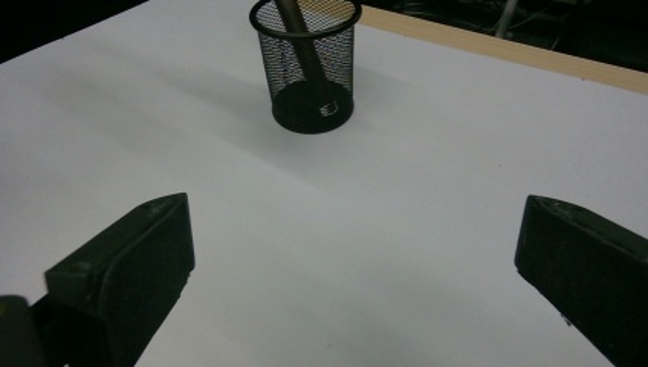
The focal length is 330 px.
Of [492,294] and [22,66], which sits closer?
[492,294]

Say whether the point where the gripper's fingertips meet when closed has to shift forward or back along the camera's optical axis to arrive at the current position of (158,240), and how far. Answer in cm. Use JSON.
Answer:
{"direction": "back", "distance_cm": 4.2}

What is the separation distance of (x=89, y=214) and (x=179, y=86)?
175 millimetres

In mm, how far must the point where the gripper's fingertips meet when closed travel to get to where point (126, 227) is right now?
66

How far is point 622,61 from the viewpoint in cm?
76.4

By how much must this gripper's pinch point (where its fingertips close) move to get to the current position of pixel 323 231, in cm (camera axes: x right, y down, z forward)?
(-0.9, 2.9, 13.3)

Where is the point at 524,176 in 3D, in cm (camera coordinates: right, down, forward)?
(16.4, -0.5, 26.8)

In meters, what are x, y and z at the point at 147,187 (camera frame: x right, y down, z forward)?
(-0.149, 0.004, 0.280)

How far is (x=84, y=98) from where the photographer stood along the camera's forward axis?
0.367 m

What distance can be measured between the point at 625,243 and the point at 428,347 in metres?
0.152

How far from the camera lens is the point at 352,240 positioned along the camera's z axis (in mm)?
239

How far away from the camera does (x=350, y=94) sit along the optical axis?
0.308 m

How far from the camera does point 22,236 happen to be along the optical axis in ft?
0.833

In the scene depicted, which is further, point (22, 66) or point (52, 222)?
point (22, 66)

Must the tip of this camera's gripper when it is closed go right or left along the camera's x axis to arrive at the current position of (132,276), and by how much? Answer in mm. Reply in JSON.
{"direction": "left", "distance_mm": 45}

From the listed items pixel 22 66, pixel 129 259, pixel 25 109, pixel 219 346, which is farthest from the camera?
pixel 22 66

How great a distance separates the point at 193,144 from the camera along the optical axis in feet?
1.022

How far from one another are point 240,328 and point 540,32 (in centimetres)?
202.7

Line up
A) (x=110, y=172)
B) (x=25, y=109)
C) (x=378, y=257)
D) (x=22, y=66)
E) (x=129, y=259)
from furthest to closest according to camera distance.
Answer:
(x=22, y=66) > (x=25, y=109) > (x=110, y=172) > (x=378, y=257) > (x=129, y=259)

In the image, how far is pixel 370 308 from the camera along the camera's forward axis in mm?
208

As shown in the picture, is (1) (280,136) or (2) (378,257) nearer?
(2) (378,257)

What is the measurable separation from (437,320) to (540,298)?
67 mm

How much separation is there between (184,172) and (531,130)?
12.35 inches

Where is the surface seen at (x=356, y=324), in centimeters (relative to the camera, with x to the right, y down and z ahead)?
(2.0, 8.6, 20.2)

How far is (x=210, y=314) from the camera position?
0.210 metres

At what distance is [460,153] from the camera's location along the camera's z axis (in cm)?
28.8

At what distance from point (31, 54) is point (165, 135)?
0.939 feet
